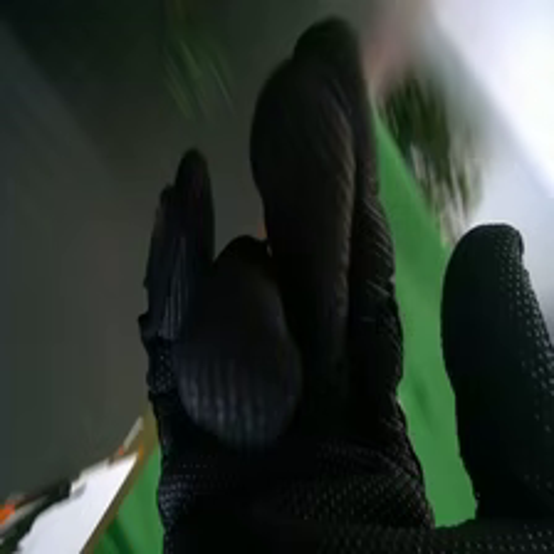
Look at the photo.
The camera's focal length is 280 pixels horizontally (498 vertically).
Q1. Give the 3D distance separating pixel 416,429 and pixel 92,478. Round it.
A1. about 136 centimeters

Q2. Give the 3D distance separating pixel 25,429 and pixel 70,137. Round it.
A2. about 12 centimeters

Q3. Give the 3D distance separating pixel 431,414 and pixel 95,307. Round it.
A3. about 146 centimeters

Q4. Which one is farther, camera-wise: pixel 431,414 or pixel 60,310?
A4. pixel 431,414

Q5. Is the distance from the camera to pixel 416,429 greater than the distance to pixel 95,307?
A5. yes

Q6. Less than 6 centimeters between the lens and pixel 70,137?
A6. no

